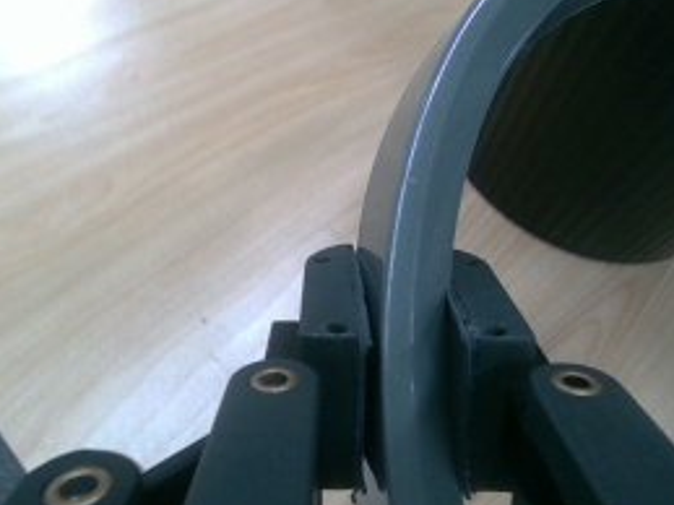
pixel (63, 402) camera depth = 25 centimetres.
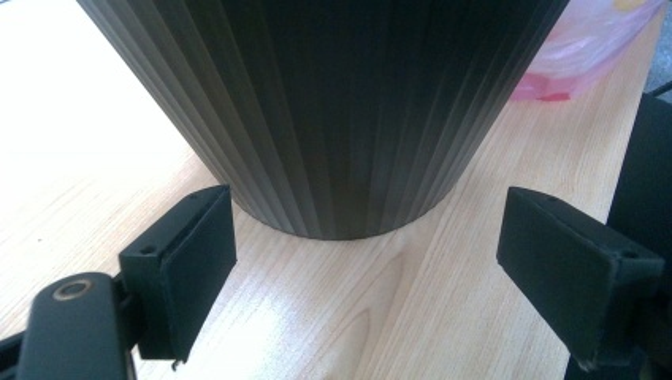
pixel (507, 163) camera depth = 24 centimetres.
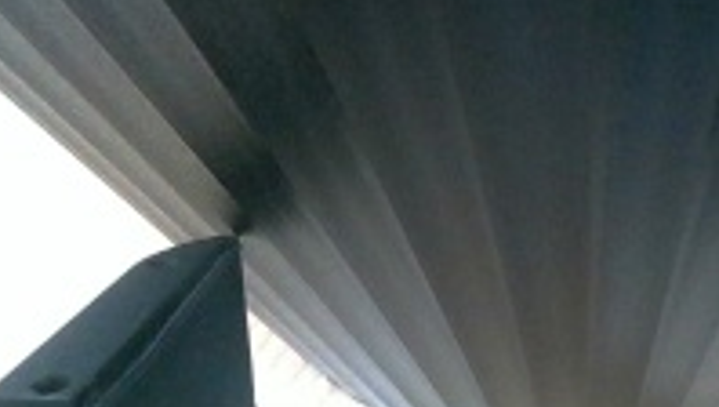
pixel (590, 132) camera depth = 7 centimetres.
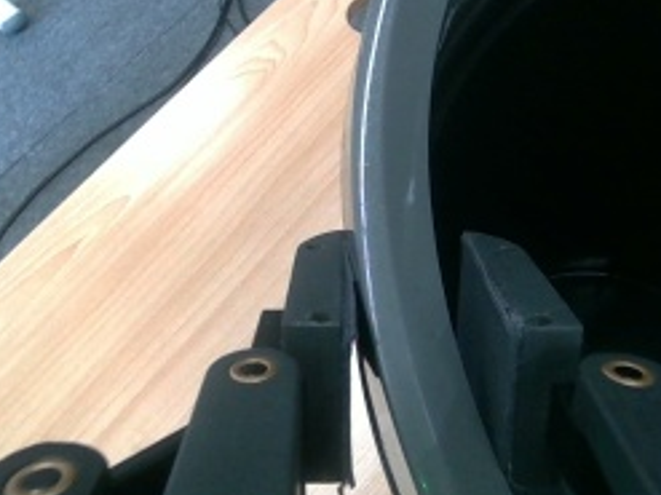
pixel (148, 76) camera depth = 132 centimetres.
